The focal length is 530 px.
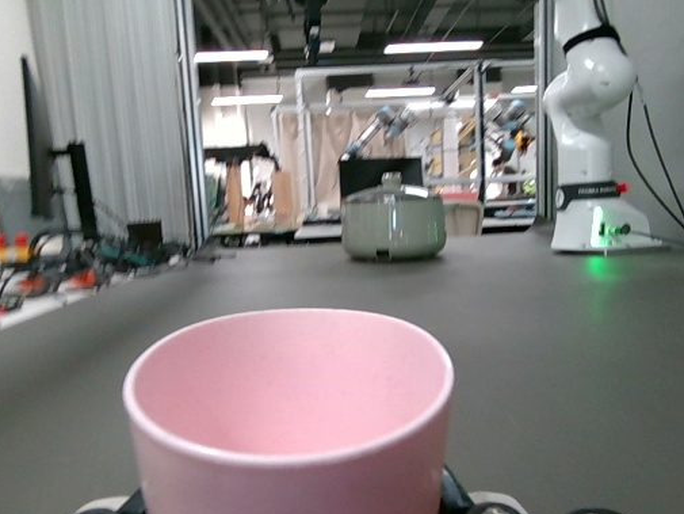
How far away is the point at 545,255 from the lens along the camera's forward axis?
1124 millimetres

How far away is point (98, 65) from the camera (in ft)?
9.30

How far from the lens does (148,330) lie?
2.009ft

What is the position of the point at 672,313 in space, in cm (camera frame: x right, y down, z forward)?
(34.9, 6.0, 54.6)

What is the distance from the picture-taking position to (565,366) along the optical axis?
40.0cm

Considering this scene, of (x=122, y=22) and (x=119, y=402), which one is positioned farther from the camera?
(x=122, y=22)

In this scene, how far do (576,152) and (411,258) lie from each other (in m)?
0.41

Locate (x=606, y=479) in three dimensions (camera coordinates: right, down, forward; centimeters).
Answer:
(12.4, 10.4, 23.8)

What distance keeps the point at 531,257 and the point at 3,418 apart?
992mm

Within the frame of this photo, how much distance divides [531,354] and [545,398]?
0.10 meters

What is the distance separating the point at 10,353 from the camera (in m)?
0.55

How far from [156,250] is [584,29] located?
1176 millimetres

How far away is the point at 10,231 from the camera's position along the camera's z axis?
7.877 feet

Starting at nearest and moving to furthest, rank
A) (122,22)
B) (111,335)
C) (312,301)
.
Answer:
(111,335)
(312,301)
(122,22)

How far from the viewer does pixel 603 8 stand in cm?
103.9

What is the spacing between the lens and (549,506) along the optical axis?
22.0 centimetres

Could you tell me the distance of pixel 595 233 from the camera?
1.08 m

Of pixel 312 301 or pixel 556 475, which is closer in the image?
pixel 556 475

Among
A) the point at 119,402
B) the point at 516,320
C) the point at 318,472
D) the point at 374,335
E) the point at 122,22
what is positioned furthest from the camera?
the point at 122,22

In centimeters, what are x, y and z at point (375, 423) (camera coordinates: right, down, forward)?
(0.9, 4.4, 13.5)

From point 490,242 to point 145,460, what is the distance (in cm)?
146.8

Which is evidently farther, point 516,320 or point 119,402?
point 516,320

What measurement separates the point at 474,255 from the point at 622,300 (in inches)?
22.94
